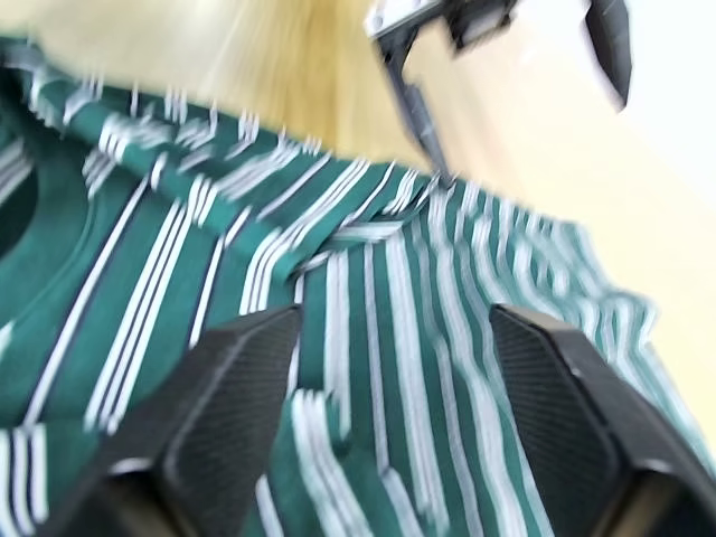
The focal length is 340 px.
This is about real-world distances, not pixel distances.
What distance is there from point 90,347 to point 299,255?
9.0 centimetres

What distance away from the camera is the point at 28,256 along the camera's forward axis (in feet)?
0.424

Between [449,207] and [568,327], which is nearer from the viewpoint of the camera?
[568,327]

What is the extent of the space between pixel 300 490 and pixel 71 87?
21.1 cm

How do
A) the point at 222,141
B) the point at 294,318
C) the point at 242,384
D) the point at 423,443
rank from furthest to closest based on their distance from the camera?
the point at 222,141 > the point at 423,443 > the point at 294,318 > the point at 242,384

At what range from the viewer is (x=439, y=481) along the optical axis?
0.452ft

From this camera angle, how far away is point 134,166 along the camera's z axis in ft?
0.536

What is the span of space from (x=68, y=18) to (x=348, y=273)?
242 mm

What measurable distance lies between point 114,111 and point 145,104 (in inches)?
0.78

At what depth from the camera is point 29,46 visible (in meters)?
0.163

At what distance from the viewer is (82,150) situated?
0.522 ft

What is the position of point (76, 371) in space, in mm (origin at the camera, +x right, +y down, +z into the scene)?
(-100, 29, 118)

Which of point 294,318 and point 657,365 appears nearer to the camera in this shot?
point 294,318

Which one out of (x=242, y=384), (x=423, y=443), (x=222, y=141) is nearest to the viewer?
(x=242, y=384)

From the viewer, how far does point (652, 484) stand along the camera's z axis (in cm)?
4.9

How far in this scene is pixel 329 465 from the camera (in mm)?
128

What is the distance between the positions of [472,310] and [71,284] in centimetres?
19.2

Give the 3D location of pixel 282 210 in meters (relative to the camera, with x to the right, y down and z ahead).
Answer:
(-0.046, -0.043, 0.189)

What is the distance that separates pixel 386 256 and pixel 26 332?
0.159 m

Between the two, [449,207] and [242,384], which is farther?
[449,207]

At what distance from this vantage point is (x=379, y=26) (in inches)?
7.27

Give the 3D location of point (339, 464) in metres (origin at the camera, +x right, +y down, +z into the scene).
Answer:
(-0.009, 0.067, 0.129)

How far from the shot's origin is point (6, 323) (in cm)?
11.6
